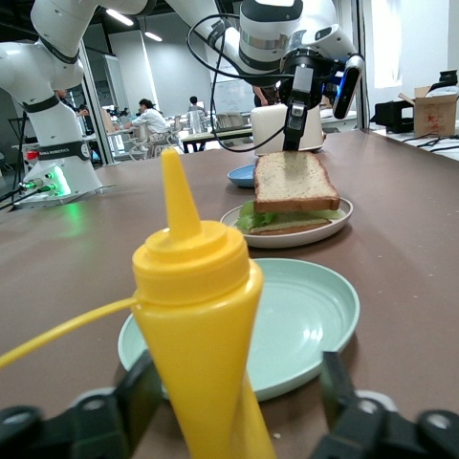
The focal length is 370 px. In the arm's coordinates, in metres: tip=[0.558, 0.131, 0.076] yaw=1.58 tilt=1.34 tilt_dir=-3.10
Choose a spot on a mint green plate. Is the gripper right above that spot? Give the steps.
Mint green plate: pixel (309, 305)
Where the gripper would land: below the image
Offset right in the image ≈ 0.040 m
Offset up in the image ≈ 0.162 m
Image right, in the arm's axes = (cos(yaw), sin(yaw)) = (cos(1.58), sin(1.58)) = (-0.009, 1.000)
Image up, in the arm's axes = (-sin(yaw), cos(yaw)) = (-1.000, -0.009)
Move = offset right × image right + offset up × image up = 0.040 × (-0.009, 1.000) + 0.162 × (-1.000, -0.009) = (-0.162, 0.039) m
Target = tip + move = (0.558, 0.131) + (-0.162, 0.039) = (0.396, 0.170) m
Distance to move = √((-0.162)² + 0.039²) = 0.167 m
Lined up (within 0.02 m)? 0.167 ≥ 0.02, so no
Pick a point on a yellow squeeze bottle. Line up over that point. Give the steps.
Yellow squeeze bottle: pixel (199, 279)
Where the gripper would land: below the image
Offset right in the image ≈ -0.001 m
Offset up in the image ≈ -0.036 m, ignoring height (the point only appears above the landing spot because of the viewpoint)
Image right, in the arm's axes = (cos(yaw), sin(yaw)) = (cos(1.58), sin(1.58)) = (-0.009, 1.000)
Image up, in the arm's axes = (-sin(yaw), cos(yaw)) = (-1.000, -0.009)
Move = offset right × image right + offset up × image up = -0.001 × (-0.009, 1.000) + (-0.036) × (-1.000, -0.009) = (0.036, -0.001) m
Target = tip + move = (0.558, 0.131) + (0.036, -0.001) = (0.594, 0.130) m
Distance to move = √(0.036² + (-0.001)²) = 0.036 m
Lined up already (within 0.02 m)? 0.036 ≥ 0.02, so no
